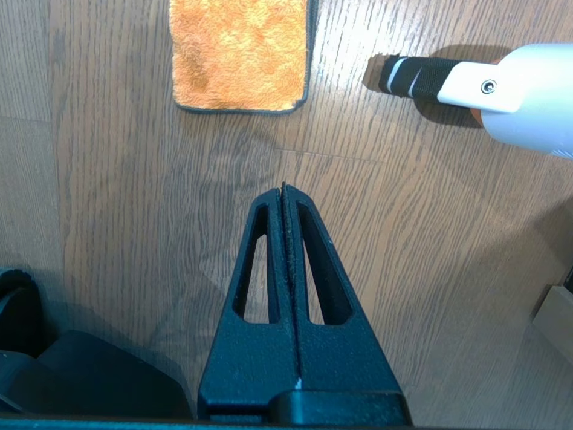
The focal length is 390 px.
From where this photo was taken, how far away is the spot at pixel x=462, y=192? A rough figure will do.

18 in

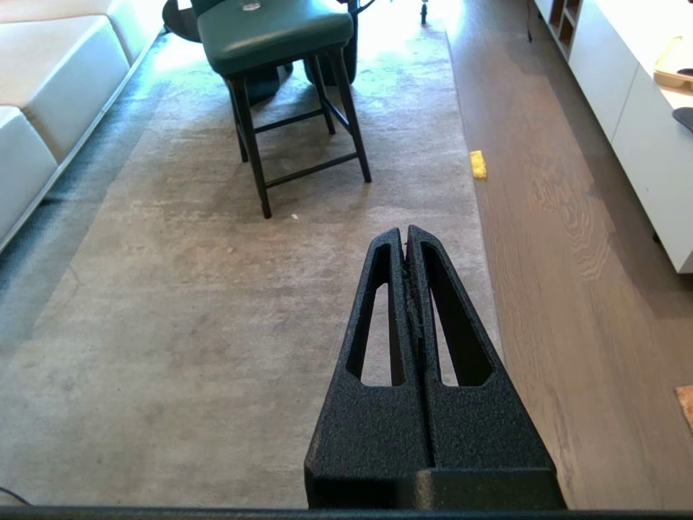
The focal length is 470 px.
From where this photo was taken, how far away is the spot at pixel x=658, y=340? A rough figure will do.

47 in

